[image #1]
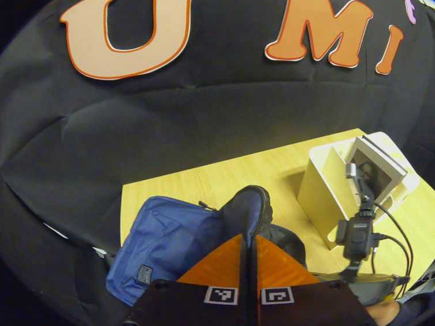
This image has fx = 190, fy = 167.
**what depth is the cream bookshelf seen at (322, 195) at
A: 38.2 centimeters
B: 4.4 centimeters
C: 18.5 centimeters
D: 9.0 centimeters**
A

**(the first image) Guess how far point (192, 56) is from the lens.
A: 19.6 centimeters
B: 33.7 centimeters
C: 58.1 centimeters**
B

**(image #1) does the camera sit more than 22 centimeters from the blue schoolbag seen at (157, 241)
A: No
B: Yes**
B

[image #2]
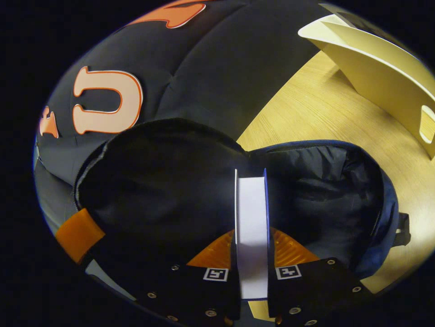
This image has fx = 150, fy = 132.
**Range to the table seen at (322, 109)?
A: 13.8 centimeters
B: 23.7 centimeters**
B

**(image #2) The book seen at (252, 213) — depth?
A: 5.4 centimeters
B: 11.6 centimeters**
B

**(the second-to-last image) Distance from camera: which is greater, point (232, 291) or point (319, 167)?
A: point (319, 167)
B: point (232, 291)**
A

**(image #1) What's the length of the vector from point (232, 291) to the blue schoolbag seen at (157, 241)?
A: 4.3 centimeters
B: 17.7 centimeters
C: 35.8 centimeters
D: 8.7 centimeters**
C

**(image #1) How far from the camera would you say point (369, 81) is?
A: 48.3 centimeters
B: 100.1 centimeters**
A

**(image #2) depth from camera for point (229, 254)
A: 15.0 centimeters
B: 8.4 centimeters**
B

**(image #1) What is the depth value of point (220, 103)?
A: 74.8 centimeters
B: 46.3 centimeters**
B

